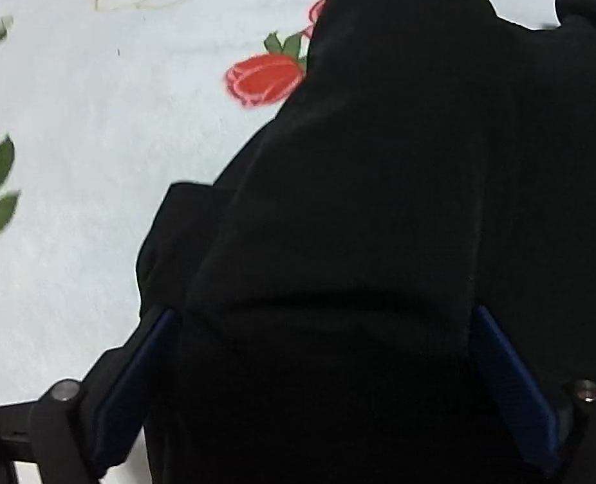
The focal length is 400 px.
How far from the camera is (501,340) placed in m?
0.09

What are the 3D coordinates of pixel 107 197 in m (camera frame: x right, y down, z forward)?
(-0.107, -0.022, 0.203)

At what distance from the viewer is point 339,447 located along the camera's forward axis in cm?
9.3

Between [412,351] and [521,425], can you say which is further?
[412,351]

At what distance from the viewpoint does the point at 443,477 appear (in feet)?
0.28

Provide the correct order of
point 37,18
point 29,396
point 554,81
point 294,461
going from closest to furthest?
1. point 294,461
2. point 554,81
3. point 29,396
4. point 37,18

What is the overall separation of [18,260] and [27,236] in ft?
0.05

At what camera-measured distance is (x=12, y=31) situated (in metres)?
0.28

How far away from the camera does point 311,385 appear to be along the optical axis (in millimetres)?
100

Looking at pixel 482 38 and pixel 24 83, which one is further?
pixel 24 83

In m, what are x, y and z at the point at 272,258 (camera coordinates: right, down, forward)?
(-0.007, 0.004, 0.105)

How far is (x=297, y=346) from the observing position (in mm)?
104

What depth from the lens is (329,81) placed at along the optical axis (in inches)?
4.70

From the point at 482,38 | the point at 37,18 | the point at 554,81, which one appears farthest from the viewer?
the point at 37,18

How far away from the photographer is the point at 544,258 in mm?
123

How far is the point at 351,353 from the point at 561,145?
0.12m

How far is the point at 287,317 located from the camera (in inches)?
4.14

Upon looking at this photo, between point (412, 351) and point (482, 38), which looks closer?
point (412, 351)

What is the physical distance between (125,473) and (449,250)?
0.16 metres

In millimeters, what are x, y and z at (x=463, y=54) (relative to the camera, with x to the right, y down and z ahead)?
(56, -63, 116)

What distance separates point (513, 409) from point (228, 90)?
21.8 cm

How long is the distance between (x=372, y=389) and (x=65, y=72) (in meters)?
0.31

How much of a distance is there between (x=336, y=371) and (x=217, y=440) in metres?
0.04
